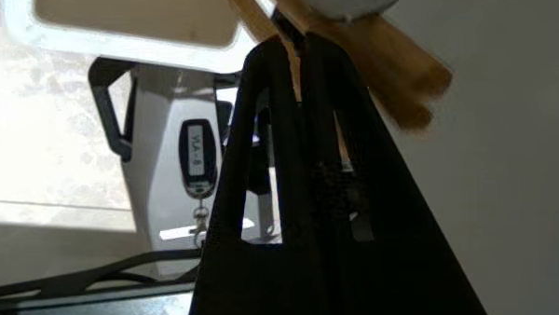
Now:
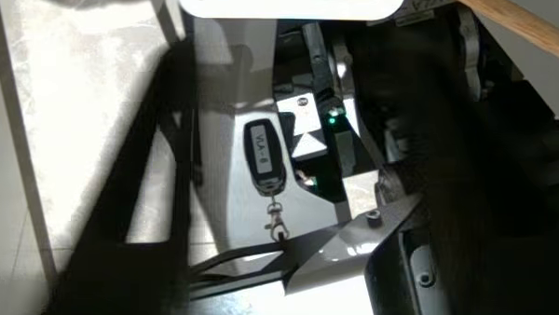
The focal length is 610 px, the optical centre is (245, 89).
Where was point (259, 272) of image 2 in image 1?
[175, 281]
